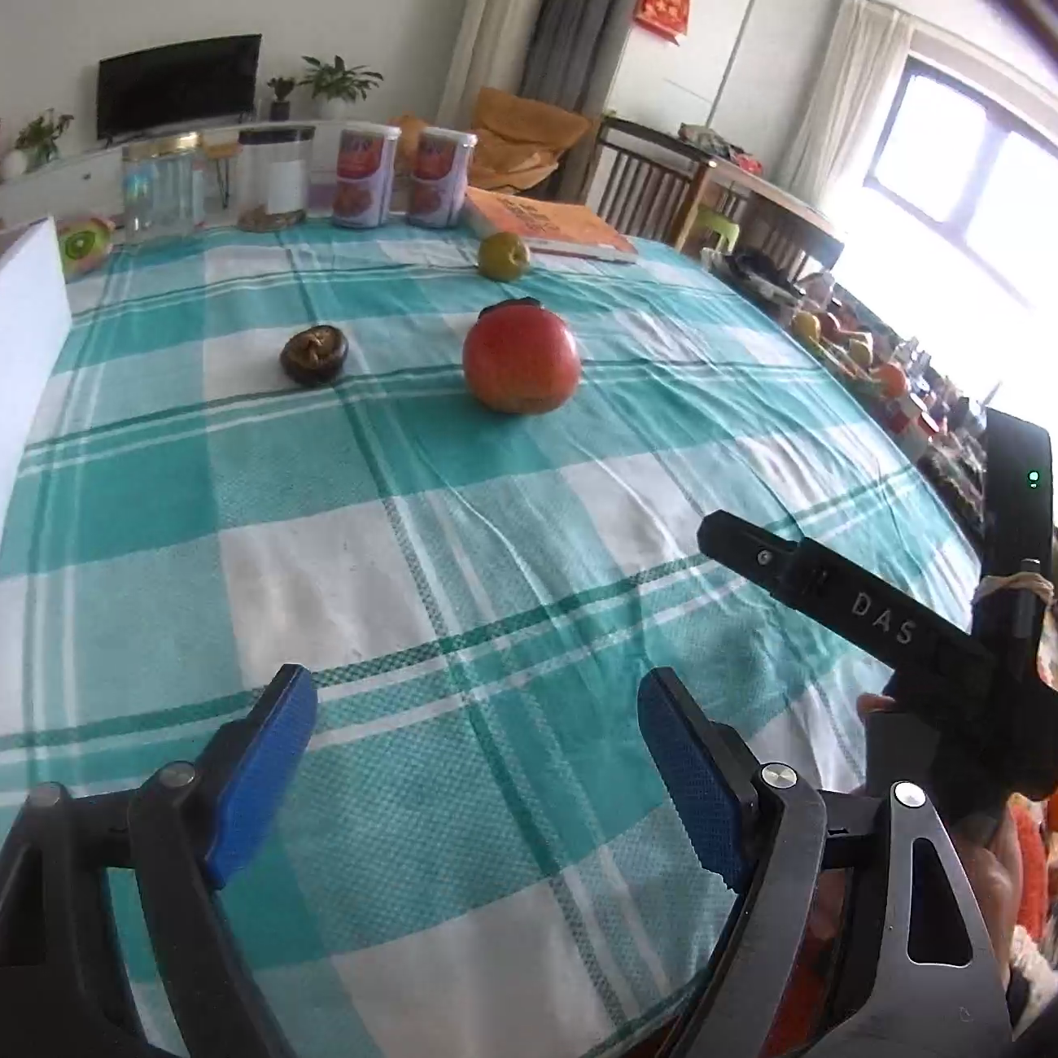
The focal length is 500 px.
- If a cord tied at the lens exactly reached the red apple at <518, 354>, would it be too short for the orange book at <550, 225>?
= yes
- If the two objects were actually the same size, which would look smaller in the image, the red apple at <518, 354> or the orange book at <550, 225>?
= the orange book
